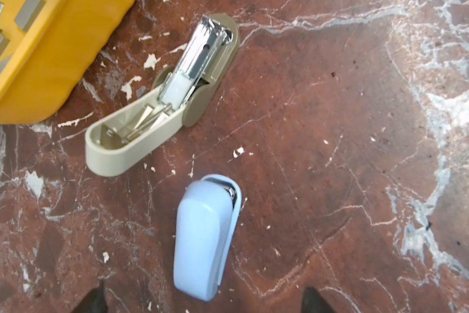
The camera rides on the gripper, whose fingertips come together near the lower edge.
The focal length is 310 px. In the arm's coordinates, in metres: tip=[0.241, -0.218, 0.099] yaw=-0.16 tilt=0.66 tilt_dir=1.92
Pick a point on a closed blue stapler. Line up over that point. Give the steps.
Closed blue stapler: at (206, 240)
Where the gripper would land: (255, 237)
Gap right in the image ≈ -0.018 m
Gap up in the image ≈ 0.004 m
Image right, in the arm's axes = (cos(yaw), sin(yaw)) = (cos(-0.16), sin(-0.16)) = (0.987, -0.159)
Image up, in the arm's axes = (-sin(yaw), cos(yaw)) = (0.159, 0.987)
Move = gap right × image right + gap up × image up = -0.018 × (0.987, -0.159) + 0.004 × (0.159, 0.987) = (-0.017, 0.007) m
New position = tip + move = (0.241, -0.218) + (-0.017, 0.007) = (0.224, -0.211) m
Distance to move = √((-0.017)² + 0.007²) = 0.018 m
Lined up before moving (within 0.02 m)? 0.018 < 0.02, so yes
